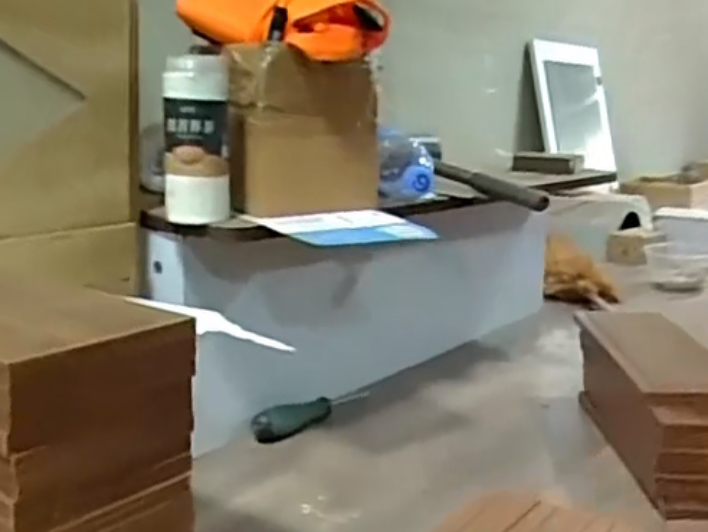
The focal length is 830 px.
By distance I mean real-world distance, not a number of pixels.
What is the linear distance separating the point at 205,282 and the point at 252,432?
0.180 meters

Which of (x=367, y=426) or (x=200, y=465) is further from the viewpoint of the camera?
(x=367, y=426)

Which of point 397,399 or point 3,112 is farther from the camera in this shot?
point 397,399

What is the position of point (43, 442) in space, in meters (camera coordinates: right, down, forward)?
(-0.154, 0.088, 0.413)

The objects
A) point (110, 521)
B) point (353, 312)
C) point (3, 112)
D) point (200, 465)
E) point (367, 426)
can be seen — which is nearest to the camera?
point (110, 521)

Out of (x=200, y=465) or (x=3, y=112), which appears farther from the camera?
(x=200, y=465)

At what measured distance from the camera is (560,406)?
103.9cm

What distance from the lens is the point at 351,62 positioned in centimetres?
80.9

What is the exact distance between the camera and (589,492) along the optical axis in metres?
0.811

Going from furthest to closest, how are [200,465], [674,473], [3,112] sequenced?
[200,465] → [674,473] → [3,112]

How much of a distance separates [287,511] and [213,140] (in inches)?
13.51

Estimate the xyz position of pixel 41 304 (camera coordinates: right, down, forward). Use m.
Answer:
(-0.192, 0.023, 0.510)

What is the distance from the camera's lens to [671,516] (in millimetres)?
751

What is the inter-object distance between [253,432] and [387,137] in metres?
0.383

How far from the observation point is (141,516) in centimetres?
47.6

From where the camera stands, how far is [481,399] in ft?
3.385

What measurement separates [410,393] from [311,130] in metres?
0.396

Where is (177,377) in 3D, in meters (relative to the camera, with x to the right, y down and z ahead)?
(-0.101, 0.064, 0.477)

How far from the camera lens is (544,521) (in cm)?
51.1

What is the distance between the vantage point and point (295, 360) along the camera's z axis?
3.153ft

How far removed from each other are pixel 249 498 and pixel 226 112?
358mm

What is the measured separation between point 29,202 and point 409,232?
35.0 centimetres

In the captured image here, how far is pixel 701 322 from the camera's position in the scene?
1.471 metres
